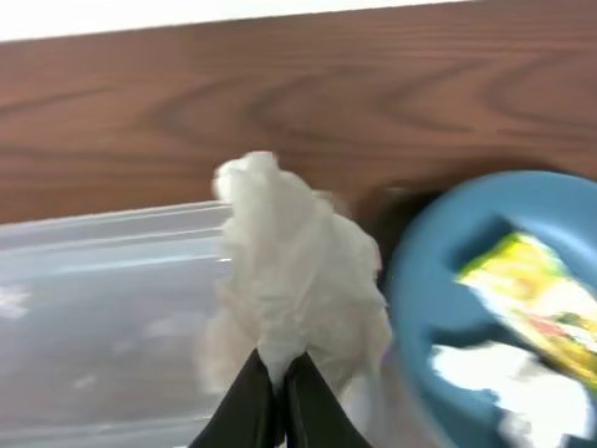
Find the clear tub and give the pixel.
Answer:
(62,312)

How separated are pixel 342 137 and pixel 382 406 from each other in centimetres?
21.2

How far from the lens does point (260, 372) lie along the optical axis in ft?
0.25

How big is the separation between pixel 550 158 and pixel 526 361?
17.1 centimetres

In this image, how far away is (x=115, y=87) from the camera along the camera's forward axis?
0.36 meters

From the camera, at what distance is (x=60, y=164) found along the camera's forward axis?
34.4cm

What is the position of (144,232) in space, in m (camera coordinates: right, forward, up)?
(-0.125, 0.322, -0.007)

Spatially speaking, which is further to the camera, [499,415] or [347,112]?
[347,112]

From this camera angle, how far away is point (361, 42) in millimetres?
373

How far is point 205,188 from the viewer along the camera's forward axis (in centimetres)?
33.6

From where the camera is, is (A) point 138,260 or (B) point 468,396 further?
(A) point 138,260

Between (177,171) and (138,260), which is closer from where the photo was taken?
(138,260)

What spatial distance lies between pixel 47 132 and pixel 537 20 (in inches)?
18.05

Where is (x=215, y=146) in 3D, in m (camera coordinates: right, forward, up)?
(-0.072, 0.346, 0.067)

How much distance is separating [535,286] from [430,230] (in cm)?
8.2

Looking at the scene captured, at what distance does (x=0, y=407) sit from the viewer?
0.931ft

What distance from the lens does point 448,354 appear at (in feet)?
0.91

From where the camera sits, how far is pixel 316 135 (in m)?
0.35

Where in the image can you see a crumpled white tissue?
[297,274]
